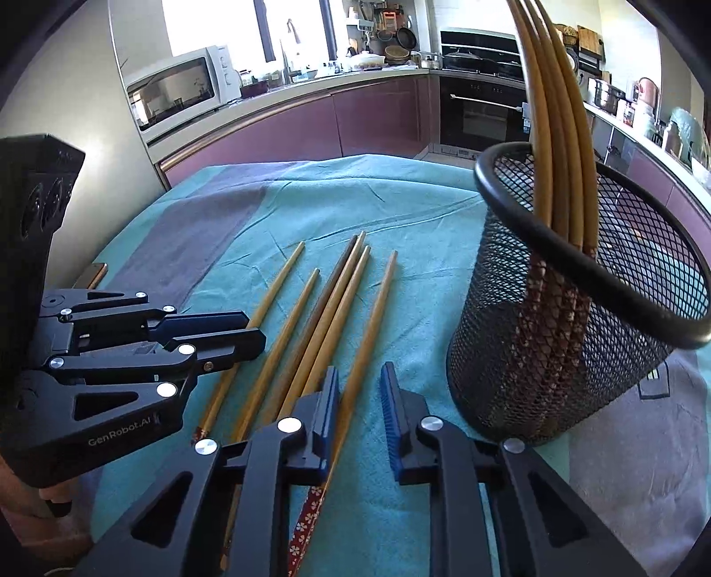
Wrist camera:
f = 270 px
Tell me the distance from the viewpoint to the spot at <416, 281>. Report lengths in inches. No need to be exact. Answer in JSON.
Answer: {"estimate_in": 6}
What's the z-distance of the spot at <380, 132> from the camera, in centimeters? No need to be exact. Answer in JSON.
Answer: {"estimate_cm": 124}
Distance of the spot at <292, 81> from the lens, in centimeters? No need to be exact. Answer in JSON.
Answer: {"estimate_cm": 109}
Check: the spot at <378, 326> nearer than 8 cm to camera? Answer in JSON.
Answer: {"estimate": false}
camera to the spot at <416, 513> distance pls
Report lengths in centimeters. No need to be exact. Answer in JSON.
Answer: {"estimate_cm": 9}
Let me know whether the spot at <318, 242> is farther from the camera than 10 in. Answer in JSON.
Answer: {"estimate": false}
